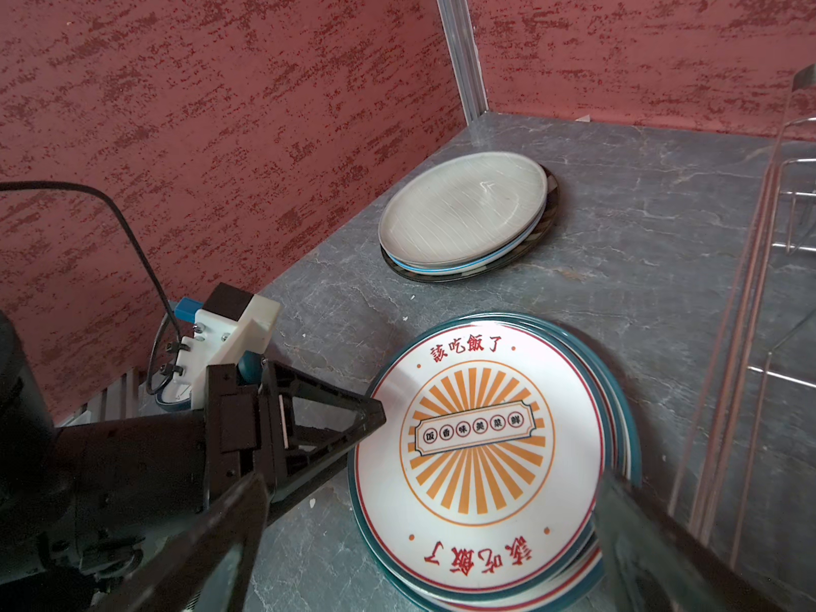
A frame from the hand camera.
Prompt: Question for the scene: gripper goes 30 cm ahead in its facing direction — is the dish rack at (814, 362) still beyond it?
Response: No

Prompt: Does the top plate at (463, 209) appear on the left or right relative to the tool tip?
Response: Right

Prompt: From the wrist camera view, is the dish rack on the gripper's left side?
Response: No

